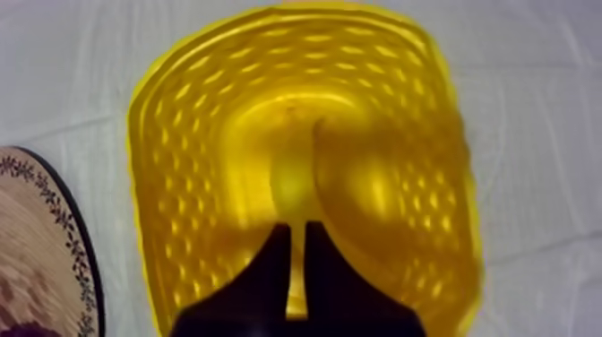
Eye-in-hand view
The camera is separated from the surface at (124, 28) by 29.6 cm.
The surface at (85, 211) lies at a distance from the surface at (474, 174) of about 35.0 cm.
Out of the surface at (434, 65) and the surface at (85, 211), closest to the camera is the surface at (434, 65).
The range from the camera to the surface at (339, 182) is 26.9 cm.
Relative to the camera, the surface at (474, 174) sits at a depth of 26.8 cm.
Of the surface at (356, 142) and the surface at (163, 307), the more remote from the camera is the surface at (356, 142).
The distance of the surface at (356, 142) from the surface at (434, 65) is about 10.5 cm.
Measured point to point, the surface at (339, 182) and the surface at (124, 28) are 26.1 cm apart.
